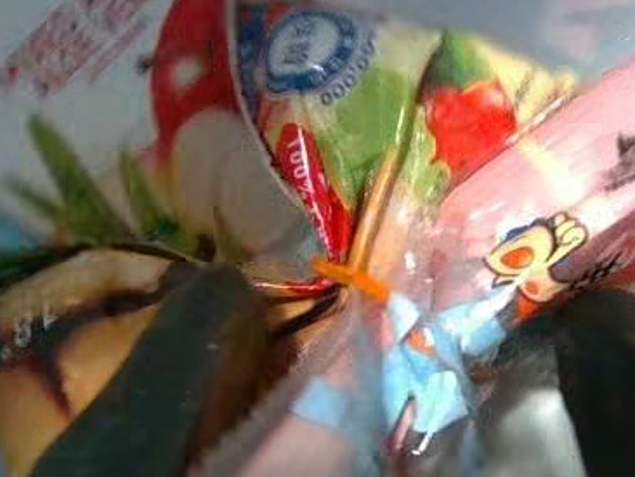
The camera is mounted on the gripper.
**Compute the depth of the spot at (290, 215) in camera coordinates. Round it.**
10 centimetres

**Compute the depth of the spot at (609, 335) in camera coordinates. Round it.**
8 centimetres

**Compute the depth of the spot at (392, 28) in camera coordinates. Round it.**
10 centimetres

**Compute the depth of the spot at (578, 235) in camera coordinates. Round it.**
8 centimetres

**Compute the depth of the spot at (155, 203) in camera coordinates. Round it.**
12 centimetres

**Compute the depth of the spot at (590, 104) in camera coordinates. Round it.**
9 centimetres

